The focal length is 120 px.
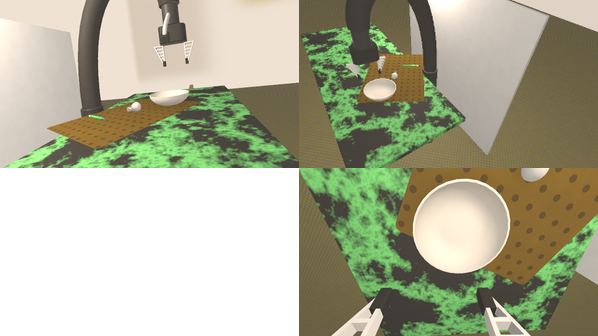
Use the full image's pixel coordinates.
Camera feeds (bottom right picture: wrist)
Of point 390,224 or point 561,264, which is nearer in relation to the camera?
point 390,224

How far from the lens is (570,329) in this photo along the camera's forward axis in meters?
1.611

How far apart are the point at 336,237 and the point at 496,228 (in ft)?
0.975

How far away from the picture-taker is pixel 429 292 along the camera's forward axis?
0.304 meters

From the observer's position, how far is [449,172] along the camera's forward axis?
0.192m

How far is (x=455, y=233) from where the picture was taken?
23.3 centimetres

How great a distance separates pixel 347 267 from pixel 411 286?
44.32 inches

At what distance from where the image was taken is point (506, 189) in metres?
0.207

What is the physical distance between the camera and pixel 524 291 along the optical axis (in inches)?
12.34

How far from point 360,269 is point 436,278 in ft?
0.549

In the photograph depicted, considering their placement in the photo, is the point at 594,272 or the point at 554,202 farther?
the point at 594,272

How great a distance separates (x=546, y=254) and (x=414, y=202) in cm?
28.4

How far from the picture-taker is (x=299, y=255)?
1.000m

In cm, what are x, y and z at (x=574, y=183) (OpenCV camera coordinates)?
(20.3, -11.0, 20.8)

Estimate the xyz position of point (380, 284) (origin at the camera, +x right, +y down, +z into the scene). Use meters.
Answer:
(-0.162, 0.078, 0.287)

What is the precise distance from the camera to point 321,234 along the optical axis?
92.9cm

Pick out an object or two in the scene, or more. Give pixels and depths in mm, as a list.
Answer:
- bowl (461, 226): 227 mm

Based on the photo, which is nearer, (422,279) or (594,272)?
(422,279)
